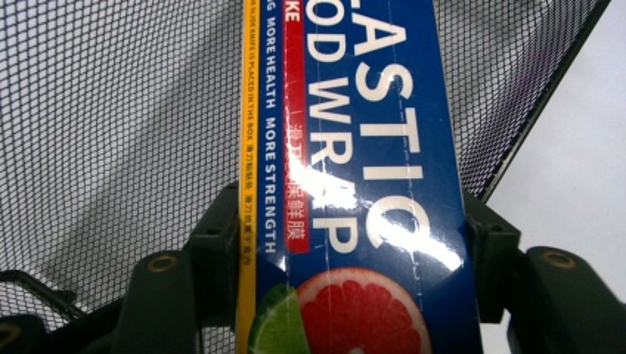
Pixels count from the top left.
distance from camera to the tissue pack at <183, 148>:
No tissue pack in view
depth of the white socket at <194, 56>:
Not in this picture
estimated depth of the point at <424, 204>:
71 mm
box pixel:
<369, 183>
